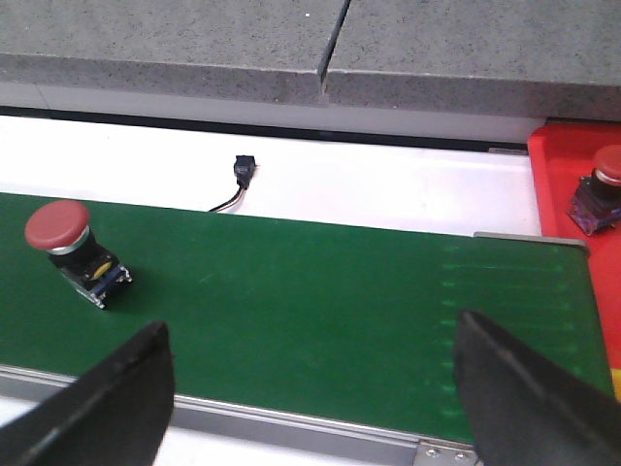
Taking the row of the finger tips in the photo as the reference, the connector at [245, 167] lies above it.
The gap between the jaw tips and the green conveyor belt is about 20.5 cm.
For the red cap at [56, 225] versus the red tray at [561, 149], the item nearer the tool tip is the red cap.
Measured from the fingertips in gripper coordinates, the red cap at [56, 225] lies 15.5 cm left, 3.3 cm down and 17.1 cm forward.
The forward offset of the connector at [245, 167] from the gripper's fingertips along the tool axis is 38.7 cm.
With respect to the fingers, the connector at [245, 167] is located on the left.
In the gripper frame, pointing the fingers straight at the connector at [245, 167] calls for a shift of 7.1 cm left and 5.0 cm down.
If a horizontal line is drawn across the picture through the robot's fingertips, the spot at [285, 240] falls above it.
